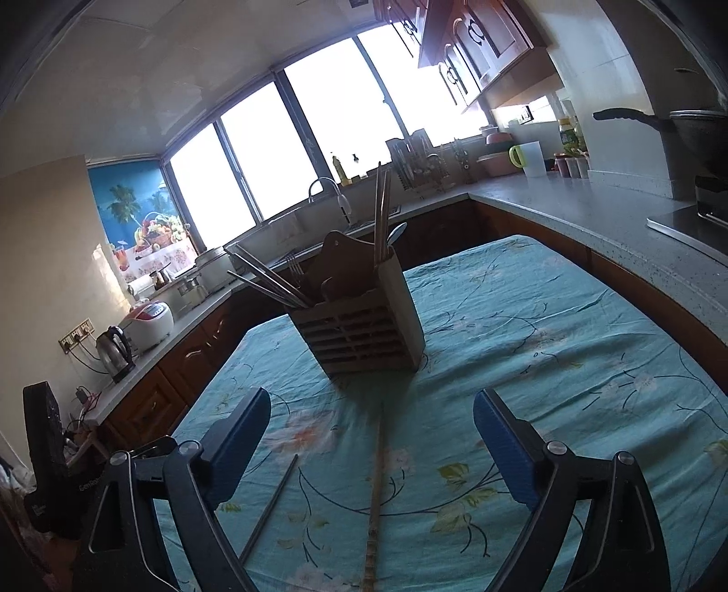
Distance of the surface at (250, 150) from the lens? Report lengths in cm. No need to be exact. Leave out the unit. 183
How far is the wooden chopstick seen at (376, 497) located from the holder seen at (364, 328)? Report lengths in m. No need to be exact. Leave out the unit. 0.19
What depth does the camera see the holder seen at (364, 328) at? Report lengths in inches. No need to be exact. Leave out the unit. 13
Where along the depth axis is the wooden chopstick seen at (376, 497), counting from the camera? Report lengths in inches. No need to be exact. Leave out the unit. 8
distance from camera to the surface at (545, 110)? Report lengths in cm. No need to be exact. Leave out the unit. 88
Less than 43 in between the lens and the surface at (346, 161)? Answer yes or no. No.
